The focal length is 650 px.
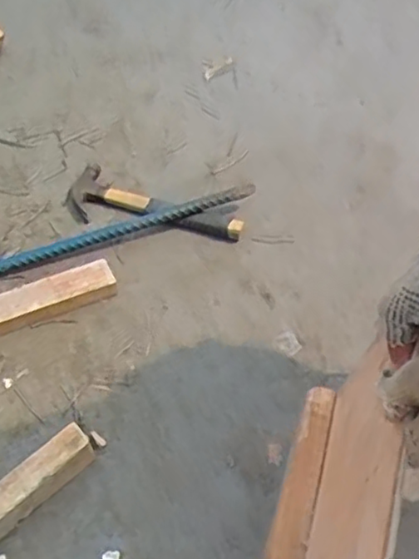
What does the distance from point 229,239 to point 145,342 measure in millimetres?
261

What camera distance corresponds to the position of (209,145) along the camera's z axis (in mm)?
1357

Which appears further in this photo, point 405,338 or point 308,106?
point 308,106

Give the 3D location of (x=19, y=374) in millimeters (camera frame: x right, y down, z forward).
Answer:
(-304, 152, 1032)

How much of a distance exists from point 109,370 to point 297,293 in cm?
35.7

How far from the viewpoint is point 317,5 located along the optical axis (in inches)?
68.32

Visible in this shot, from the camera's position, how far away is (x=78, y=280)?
110.0 centimetres

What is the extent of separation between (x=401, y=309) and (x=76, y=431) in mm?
562

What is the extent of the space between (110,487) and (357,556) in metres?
0.50

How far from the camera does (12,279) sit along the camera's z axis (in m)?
1.11

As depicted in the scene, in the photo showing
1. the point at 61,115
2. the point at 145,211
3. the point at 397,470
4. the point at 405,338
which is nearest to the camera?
the point at 397,470

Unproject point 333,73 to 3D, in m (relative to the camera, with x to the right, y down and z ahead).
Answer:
(0.287, -0.476, 1.526)

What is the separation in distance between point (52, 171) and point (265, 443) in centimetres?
65.9

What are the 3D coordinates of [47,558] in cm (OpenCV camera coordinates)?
(-22.3, 38.4, 89.1)

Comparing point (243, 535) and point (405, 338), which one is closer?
point (405, 338)

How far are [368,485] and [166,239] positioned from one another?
696mm

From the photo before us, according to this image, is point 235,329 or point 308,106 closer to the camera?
point 235,329

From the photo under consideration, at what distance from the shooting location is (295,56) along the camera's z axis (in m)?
1.56

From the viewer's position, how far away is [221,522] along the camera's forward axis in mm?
928

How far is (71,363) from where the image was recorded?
1.05 m

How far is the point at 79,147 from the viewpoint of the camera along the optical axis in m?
1.29

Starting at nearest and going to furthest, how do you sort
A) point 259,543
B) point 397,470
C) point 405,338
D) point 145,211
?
point 397,470 < point 405,338 < point 259,543 < point 145,211

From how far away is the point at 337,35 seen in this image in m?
1.63
